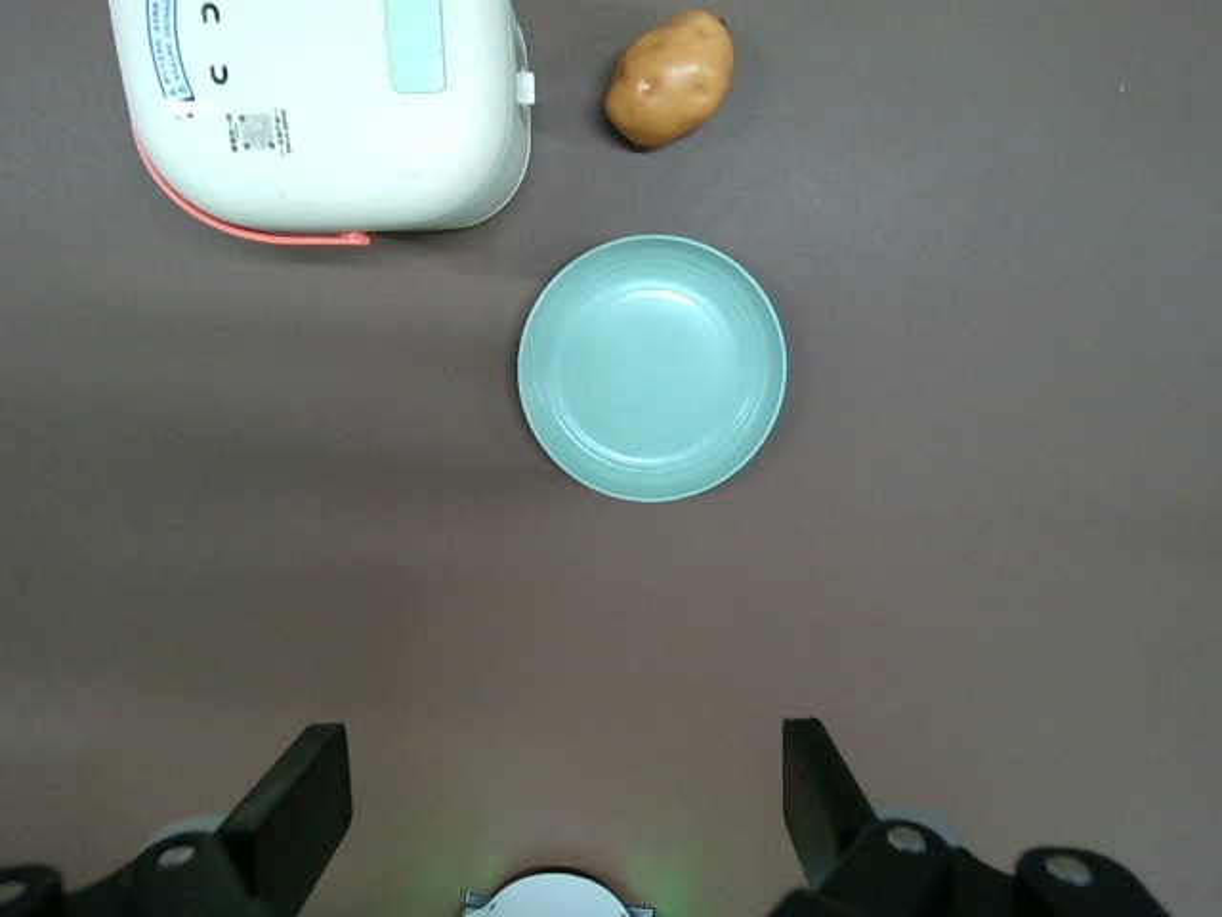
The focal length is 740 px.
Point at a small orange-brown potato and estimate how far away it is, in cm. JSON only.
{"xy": [673, 75], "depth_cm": 46.1}
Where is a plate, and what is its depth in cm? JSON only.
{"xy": [652, 354], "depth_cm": 55.5}
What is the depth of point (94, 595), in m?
0.61
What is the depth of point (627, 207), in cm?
53.4
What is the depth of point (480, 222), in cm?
53.6
